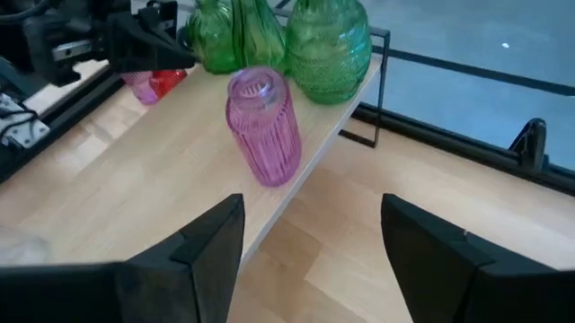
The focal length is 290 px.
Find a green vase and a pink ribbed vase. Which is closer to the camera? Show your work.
Green vase: at (328, 40), depth ≈ 22.3 cm
Pink ribbed vase: at (260, 116), depth ≈ 18.8 cm
Depths: 18.8 < 22.3
Closer to the camera: pink ribbed vase
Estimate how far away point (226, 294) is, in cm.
7.6
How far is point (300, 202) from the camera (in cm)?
38.7
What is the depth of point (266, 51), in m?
0.28
